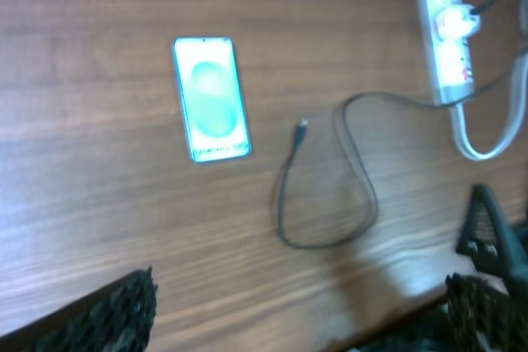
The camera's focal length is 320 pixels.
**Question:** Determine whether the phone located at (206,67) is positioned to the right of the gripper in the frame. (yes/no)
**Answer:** no

